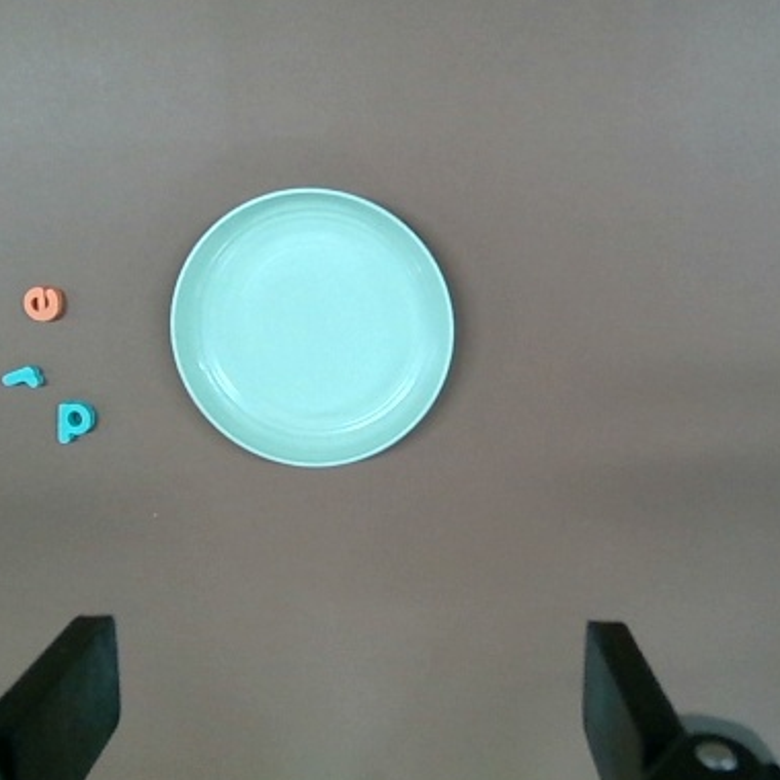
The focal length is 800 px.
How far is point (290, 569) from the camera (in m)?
0.623
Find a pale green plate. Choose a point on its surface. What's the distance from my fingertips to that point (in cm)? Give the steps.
Where the fingertips would meet: at (359, 639), depth ≈ 16.4 cm
Pale green plate: at (315, 327), depth ≈ 58.0 cm
Ahead = object depth − fingertip depth = 58.0 − 16.4 = 41.6 cm
Right of the fingertips ≈ -5.9 cm
Down from the fingertips ≈ -7.6 cm
Distance = √(ahead² + right² + down²) = √(41.6² + (-5.9)² + (-7.6)²) = 42.7 cm
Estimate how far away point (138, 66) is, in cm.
55.1
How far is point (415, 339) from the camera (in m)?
0.577
